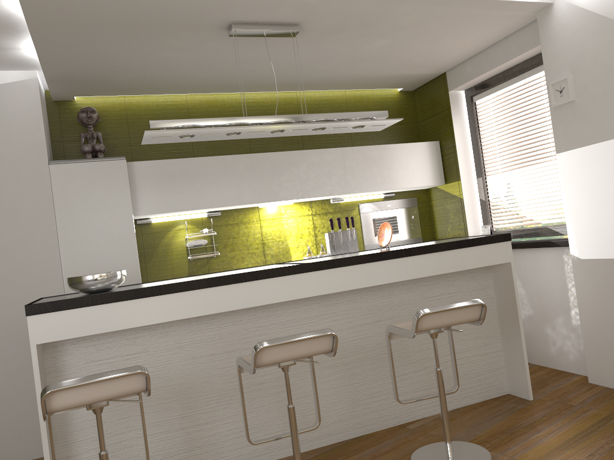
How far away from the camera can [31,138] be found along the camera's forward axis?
12.6 ft

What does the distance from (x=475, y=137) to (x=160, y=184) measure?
9.46ft

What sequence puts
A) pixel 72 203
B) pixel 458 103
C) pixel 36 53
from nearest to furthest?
pixel 36 53
pixel 72 203
pixel 458 103

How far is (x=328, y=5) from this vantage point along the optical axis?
3.23 m

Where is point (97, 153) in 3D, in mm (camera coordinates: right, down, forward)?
(-1631, -595, 4139)

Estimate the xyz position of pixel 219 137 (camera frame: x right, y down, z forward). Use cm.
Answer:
(-56, -59, 337)

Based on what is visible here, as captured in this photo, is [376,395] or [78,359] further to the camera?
[376,395]

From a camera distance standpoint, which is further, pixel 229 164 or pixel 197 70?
pixel 229 164

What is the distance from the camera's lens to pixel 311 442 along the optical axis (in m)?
3.23

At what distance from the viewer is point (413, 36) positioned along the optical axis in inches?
156

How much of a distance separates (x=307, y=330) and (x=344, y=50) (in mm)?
2164

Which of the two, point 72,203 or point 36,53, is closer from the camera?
point 36,53

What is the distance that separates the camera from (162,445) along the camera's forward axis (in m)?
2.93

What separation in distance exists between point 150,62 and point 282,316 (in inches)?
80.5

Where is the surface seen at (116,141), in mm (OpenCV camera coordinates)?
(-1605, -751, 4483)

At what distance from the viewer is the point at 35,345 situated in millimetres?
2561

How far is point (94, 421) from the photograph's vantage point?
9.24ft

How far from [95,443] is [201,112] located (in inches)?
115

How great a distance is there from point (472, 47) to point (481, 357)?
2496 mm

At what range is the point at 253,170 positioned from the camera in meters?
4.54

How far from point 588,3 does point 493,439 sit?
279cm

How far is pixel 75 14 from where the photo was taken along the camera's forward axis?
9.61 ft

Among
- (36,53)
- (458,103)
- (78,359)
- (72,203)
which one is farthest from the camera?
(458,103)
